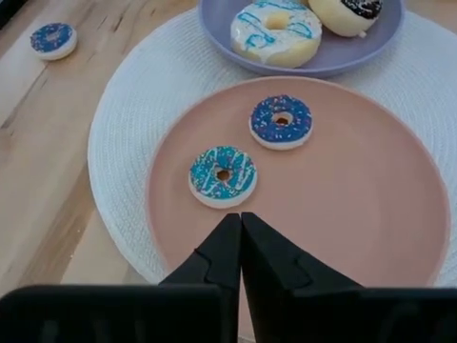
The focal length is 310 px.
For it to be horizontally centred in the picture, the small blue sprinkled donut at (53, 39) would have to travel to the right.
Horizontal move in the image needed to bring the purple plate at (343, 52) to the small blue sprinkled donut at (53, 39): left.
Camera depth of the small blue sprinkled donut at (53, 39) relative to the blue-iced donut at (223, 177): farther.
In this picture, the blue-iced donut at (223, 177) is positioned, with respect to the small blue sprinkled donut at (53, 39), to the right.
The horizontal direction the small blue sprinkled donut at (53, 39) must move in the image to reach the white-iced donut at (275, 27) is right.
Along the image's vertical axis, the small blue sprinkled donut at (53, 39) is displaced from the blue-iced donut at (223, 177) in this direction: up.
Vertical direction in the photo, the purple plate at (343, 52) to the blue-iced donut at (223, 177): down.
